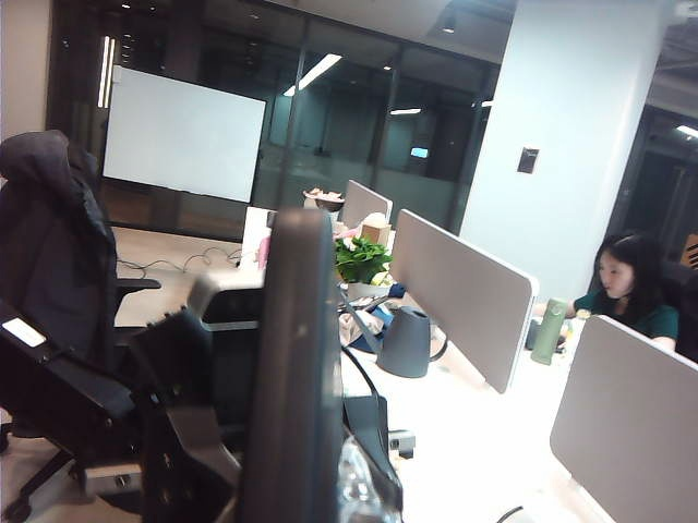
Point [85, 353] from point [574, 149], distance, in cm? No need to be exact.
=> 329
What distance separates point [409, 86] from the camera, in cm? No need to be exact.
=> 482
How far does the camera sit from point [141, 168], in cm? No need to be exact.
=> 373
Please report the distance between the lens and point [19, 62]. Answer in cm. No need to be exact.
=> 397
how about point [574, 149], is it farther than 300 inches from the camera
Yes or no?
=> No.
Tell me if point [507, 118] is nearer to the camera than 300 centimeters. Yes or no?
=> No.
